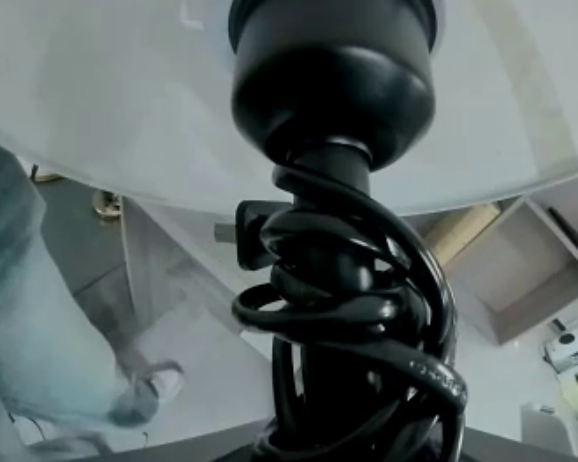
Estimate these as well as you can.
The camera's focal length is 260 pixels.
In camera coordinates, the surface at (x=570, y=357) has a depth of 62.3 inches.
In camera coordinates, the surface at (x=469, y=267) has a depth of 23.2 inches.
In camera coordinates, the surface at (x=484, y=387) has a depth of 15.9 inches.
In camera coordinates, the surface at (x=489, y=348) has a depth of 19.1 inches.
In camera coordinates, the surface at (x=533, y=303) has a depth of 18.3 inches.
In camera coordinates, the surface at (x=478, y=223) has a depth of 16.0 inches.
